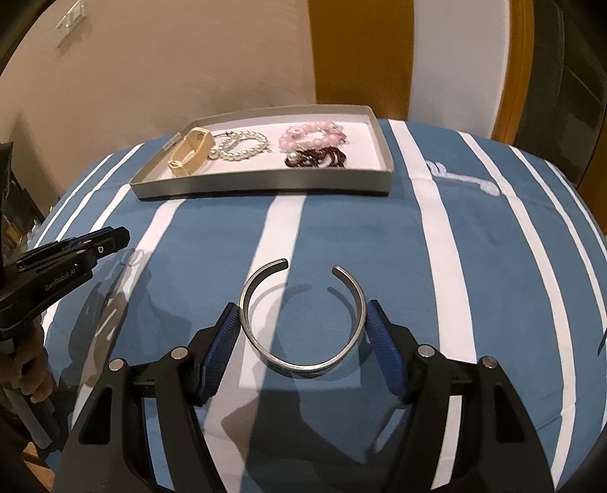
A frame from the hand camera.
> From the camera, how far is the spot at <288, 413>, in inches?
4.1
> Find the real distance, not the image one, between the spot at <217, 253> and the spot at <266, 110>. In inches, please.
10.3
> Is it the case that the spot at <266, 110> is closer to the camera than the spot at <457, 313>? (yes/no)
No.
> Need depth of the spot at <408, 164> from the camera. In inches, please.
9.4
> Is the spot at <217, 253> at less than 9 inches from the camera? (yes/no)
Yes.
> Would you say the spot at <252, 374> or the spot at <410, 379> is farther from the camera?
spot at <252, 374>
